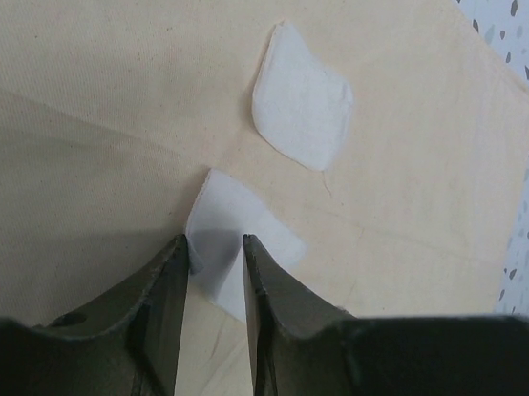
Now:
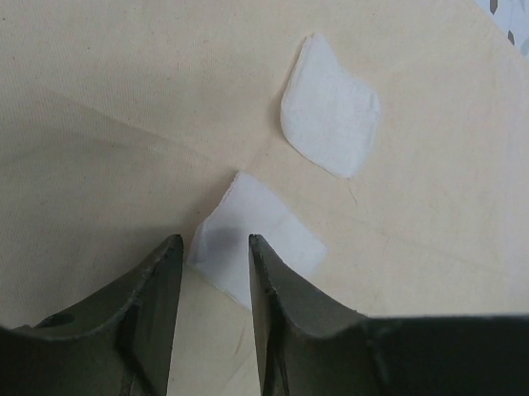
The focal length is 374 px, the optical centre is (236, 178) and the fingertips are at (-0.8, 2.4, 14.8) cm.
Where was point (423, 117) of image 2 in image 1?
[395, 107]
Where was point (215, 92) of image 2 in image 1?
[181, 84]
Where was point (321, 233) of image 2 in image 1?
[297, 228]
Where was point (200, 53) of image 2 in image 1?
[163, 42]
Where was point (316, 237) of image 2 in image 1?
[293, 232]
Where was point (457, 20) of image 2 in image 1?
[426, 8]
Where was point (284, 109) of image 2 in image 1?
[255, 101]
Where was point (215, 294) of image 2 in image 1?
[194, 296]
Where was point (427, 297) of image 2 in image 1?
[401, 285]
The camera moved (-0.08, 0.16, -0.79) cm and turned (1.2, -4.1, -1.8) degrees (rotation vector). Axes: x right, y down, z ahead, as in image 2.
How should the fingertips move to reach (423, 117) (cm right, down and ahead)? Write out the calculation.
Match in image 1: (395, 107)
Lens distortion: small
With the camera's turn undone = (395, 107) rotated by (-1.2, 4.1, 1.8) degrees = (429, 118)
Disparity in x = 429 - 423 = 6 px, too small to triangulate
Depth by eye ~ 22.2 cm
Right of the camera = (x - centre x) * depth / focal length = (423 - 236) * 22.2 / 374 = 11.1 cm
Down from the camera = (y - centre y) * depth / focal length = (117 - 178) * 22.2 / 374 = -3.6 cm
From the fingertips = (right, down, depth) - fingertips = (11.1, -3.6, 22.2) - (-0.8, 2.4, 14.8) = (11.9, -6.0, 7.4) cm
If I closed now, would that point be between the fingertips? no
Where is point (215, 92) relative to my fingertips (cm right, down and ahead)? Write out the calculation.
Match in image 1: (181, 84)
Lens distortion: small
With the camera's turn undone = (181, 84) rotated by (-1.2, 4.1, 1.8) degrees = (211, 92)
Disparity in x = 211 - 215 = -4 px, too small to triangulate
Depth by eye ~ 14.6 cm
Right of the camera = (x - centre x) * depth / focal length = (215 - 236) * 14.6 / 374 = -0.8 cm
Down from the camera = (y - centre y) * depth / focal length = (92 - 178) * 14.6 / 374 = -3.4 cm
From the fingertips = (right, down, depth) - fingertips = (-0.8, -3.4, 14.6) - (-0.8, 2.4, 14.8) = (0.0, -5.8, -0.2) cm
If I closed now, would that point be between the fingertips? no
